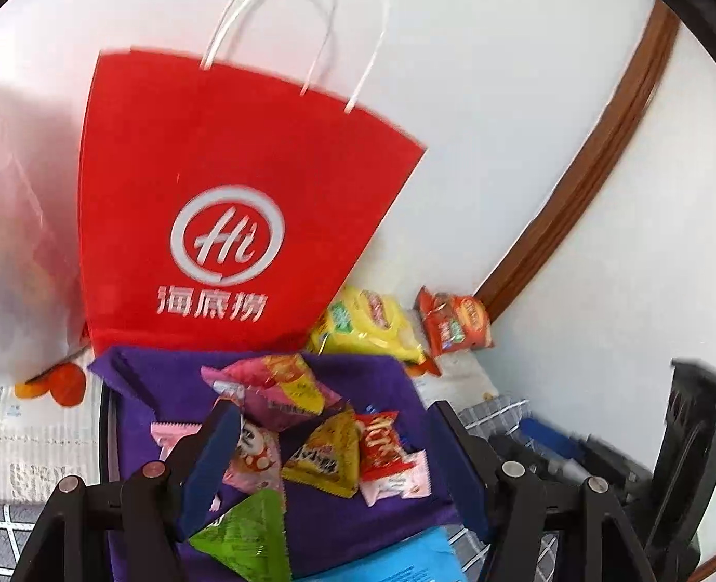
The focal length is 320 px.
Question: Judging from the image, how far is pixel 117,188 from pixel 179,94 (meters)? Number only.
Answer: 0.070

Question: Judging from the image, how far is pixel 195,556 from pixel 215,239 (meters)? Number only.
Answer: 0.238

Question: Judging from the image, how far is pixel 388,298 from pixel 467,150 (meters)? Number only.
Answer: 0.253

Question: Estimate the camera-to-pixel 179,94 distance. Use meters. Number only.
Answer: 0.132

